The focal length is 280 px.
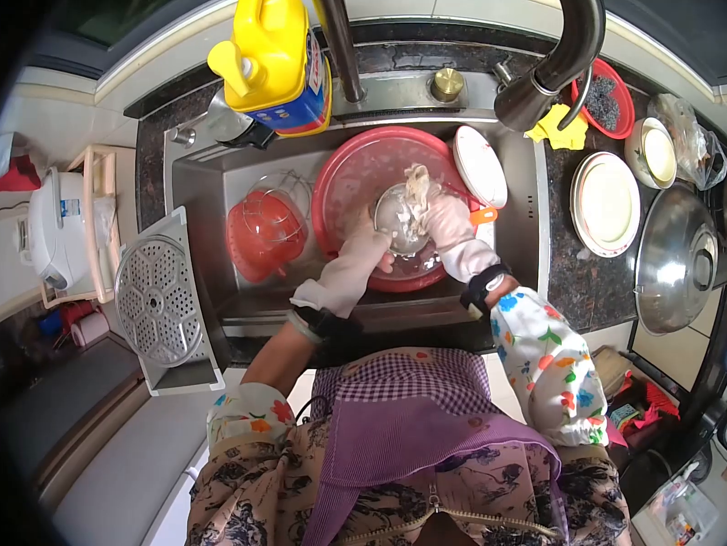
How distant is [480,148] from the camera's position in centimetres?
51.9

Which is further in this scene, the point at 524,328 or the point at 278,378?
the point at 278,378

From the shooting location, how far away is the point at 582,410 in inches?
7.48

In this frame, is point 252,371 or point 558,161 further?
point 558,161

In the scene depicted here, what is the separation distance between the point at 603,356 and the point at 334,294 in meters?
1.608

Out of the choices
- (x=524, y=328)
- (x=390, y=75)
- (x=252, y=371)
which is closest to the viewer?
(x=524, y=328)

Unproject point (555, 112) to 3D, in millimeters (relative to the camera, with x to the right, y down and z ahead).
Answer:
(324, -284, 338)

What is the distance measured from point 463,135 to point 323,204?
1.061ft

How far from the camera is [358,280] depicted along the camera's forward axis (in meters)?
0.363

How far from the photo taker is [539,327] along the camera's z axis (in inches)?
11.04

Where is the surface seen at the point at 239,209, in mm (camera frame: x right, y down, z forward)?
(-302, -150, 616)

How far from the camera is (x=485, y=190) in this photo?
52.0cm

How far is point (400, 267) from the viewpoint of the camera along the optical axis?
21.82 inches

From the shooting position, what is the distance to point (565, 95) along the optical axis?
0.343 metres

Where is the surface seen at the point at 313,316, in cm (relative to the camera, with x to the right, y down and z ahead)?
(-6.5, 5.5, 35.4)

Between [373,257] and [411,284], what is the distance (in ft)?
0.640

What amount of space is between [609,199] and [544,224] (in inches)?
5.57

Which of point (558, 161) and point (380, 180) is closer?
point (558, 161)

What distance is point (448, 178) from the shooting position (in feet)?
1.693

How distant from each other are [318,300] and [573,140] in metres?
0.506

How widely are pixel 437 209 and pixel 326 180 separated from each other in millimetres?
239

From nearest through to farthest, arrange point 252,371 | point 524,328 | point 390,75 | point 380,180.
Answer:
point 524,328 < point 252,371 < point 390,75 < point 380,180

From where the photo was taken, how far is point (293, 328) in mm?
354
